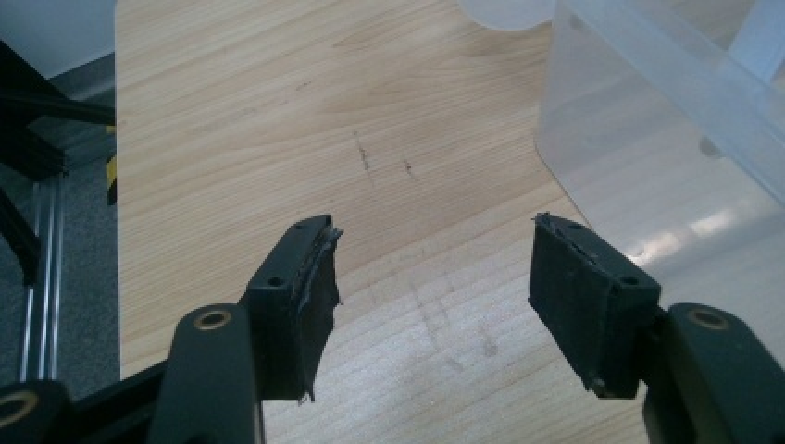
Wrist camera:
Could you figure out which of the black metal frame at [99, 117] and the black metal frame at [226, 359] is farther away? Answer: The black metal frame at [99, 117]
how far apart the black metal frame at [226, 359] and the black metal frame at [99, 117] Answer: 1.292 metres
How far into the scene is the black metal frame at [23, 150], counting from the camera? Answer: 1.038 metres
